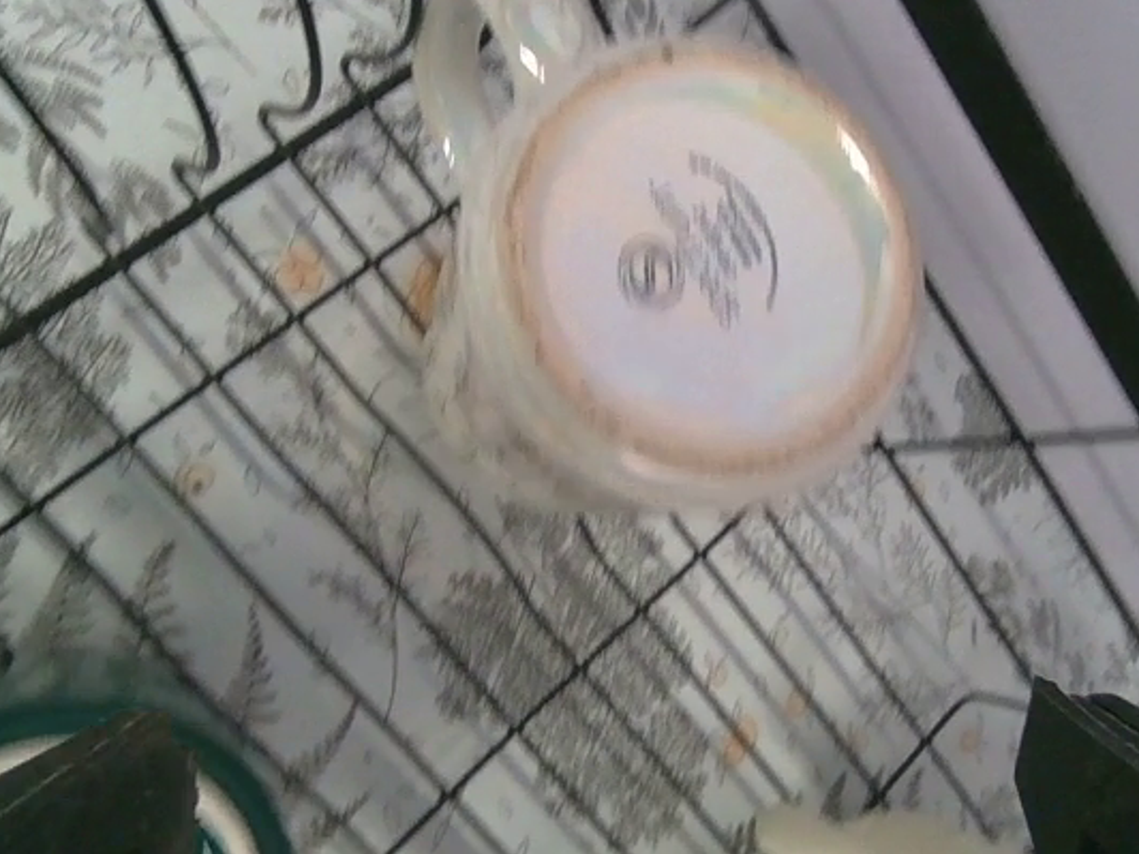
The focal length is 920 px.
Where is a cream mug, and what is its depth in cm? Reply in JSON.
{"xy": [675, 300], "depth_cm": 15.9}
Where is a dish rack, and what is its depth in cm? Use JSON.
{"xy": [71, 437], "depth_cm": 24.6}
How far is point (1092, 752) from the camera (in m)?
0.087
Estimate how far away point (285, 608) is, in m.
0.268
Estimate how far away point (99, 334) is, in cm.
25.0
